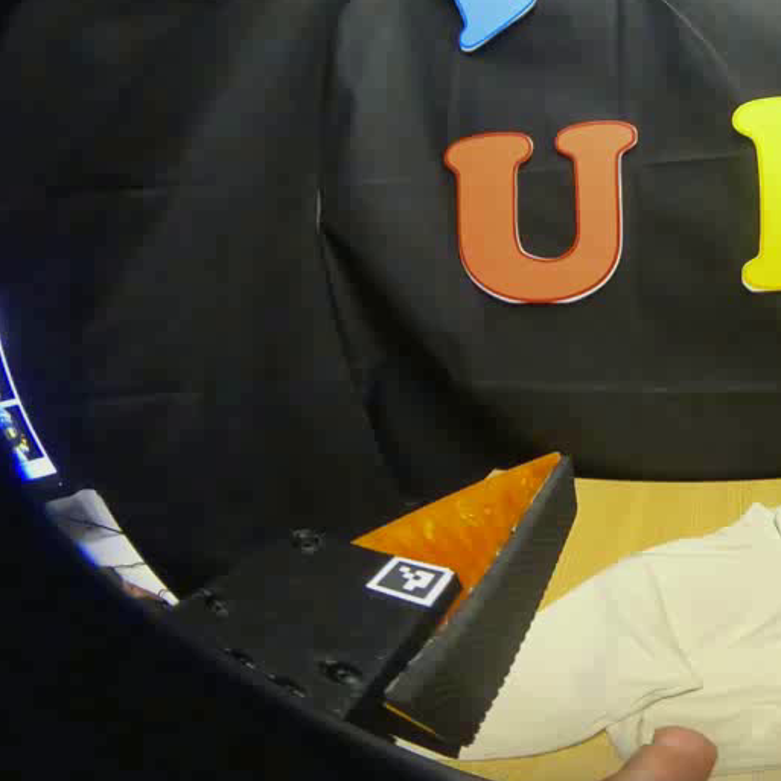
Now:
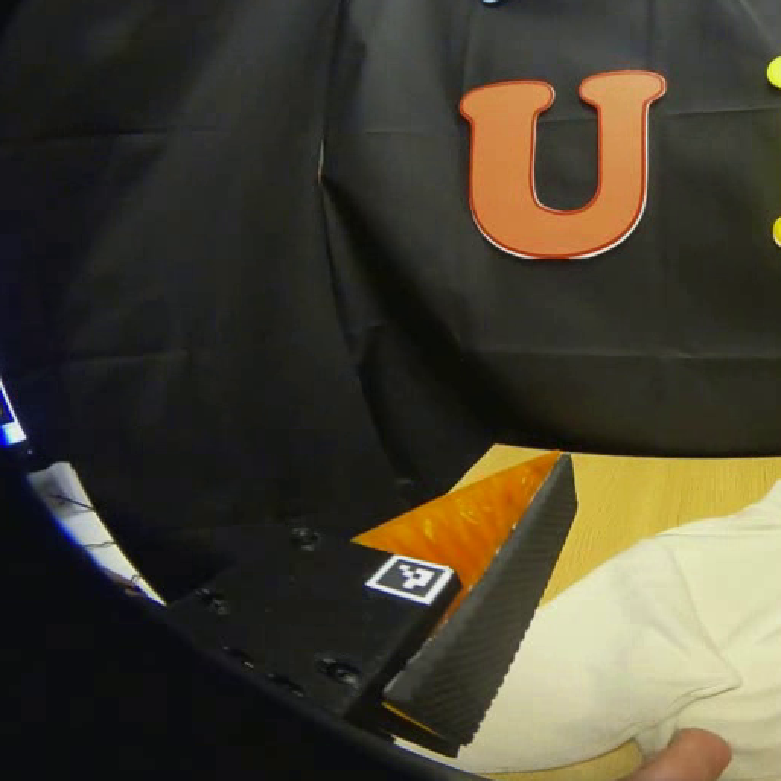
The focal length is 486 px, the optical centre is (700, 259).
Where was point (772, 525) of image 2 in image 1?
[744, 545]
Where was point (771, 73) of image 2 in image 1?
[736, 121]
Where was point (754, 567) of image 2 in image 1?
[724, 582]
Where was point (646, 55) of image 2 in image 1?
[618, 103]
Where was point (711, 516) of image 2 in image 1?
[690, 538]
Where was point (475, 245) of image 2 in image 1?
[466, 290]
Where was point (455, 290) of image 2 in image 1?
[451, 331]
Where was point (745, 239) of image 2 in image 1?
[717, 282]
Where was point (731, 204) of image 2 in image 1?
[703, 249]
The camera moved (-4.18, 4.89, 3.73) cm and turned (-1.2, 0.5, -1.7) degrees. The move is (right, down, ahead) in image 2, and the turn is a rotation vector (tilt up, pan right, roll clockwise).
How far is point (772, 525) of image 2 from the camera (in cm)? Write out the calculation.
Same point in image 1: (744, 545)
Lens distortion: too large to triangulate
Estimated depth ≈ 45.5 cm
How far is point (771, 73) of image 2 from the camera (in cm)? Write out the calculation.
Same point in image 1: (736, 121)
Lens distortion: too large to triangulate
Estimated depth ≈ 59.0 cm
